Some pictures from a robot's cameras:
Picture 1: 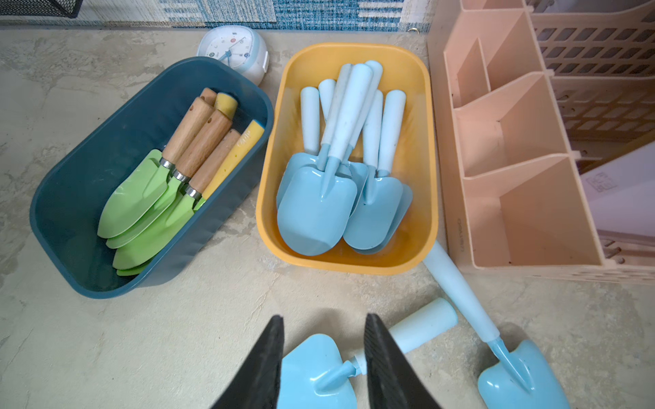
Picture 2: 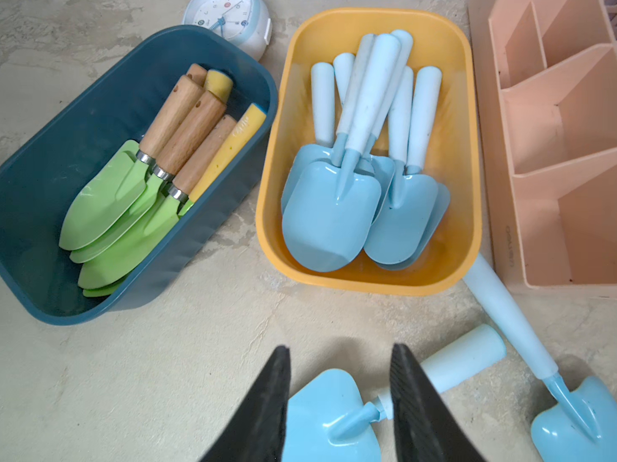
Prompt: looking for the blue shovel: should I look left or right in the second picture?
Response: Right.

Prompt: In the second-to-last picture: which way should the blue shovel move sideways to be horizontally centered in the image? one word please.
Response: Left.

